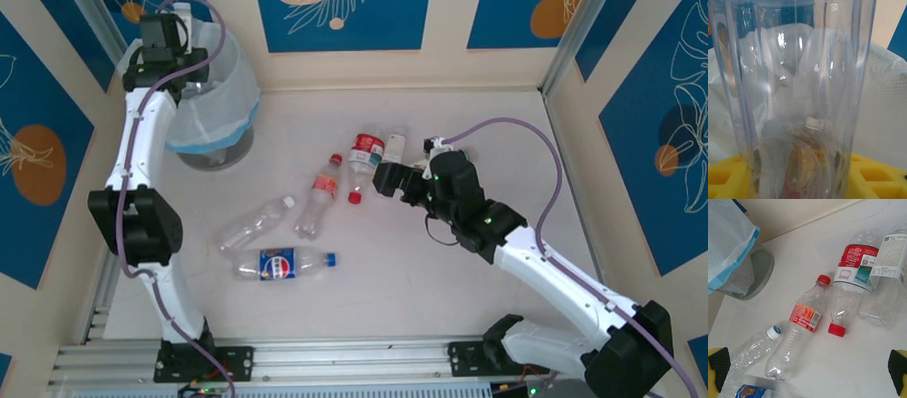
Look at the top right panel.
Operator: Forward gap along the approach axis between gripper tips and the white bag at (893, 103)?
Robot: around 6 centimeters
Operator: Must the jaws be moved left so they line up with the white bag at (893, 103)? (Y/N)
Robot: N
